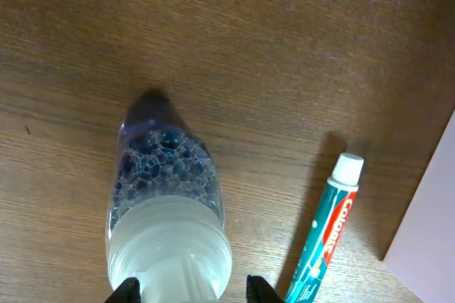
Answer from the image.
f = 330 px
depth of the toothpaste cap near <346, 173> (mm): 227
